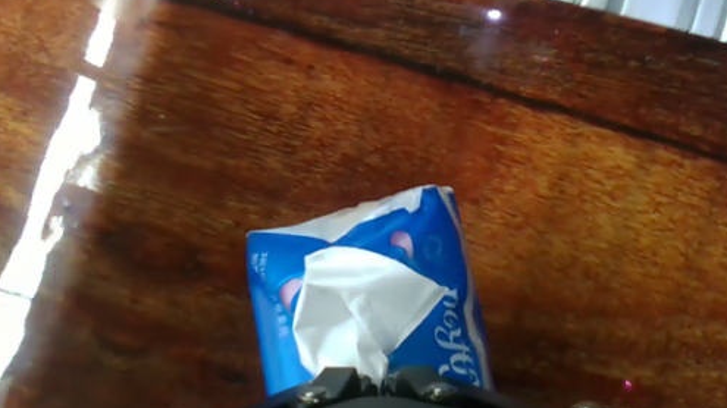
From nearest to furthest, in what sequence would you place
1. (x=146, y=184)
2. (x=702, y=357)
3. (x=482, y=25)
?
(x=702, y=357) → (x=482, y=25) → (x=146, y=184)

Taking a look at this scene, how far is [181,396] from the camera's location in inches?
15.81

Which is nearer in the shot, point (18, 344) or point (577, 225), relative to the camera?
point (577, 225)

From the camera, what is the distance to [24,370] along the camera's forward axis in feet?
1.39

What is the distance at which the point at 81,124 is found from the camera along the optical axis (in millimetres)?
427

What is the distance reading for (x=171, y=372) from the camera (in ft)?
1.32

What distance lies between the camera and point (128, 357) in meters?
0.41

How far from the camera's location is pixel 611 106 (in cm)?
36.6

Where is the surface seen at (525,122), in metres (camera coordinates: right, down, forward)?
(0.092, -0.047, 0.375)

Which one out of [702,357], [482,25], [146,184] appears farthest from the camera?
[146,184]

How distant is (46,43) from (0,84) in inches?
1.59

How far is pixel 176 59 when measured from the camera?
0.42 metres

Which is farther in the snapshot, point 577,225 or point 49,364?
point 49,364

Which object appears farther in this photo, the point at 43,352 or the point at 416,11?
the point at 43,352

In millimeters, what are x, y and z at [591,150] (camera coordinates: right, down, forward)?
(127, -30, 367)

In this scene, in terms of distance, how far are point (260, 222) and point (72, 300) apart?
128mm

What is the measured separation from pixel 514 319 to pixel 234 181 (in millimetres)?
184

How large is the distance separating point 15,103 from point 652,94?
391mm

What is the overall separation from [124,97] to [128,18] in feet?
0.17

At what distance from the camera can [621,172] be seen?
14.28 inches

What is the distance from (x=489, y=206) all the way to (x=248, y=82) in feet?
0.54

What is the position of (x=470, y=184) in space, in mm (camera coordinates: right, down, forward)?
(61, -11, 378)

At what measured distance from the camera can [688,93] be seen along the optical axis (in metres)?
0.36
